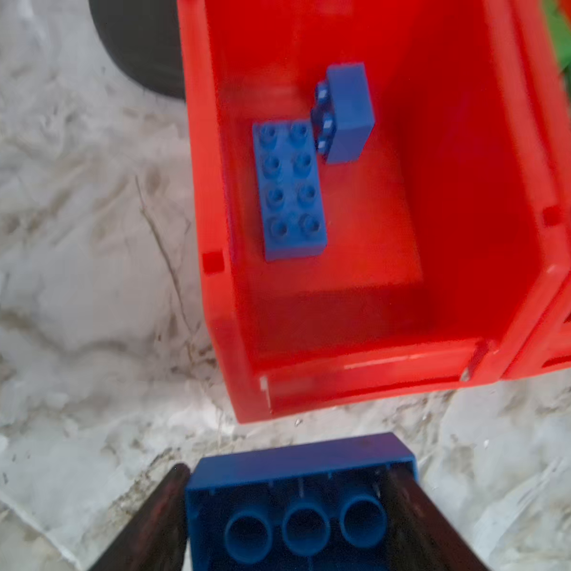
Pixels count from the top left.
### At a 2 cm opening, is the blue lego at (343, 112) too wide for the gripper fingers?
yes

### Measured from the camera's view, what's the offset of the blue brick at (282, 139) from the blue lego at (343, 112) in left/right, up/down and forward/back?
3.0 cm to the left / 1.0 cm down / 0.7 cm forward

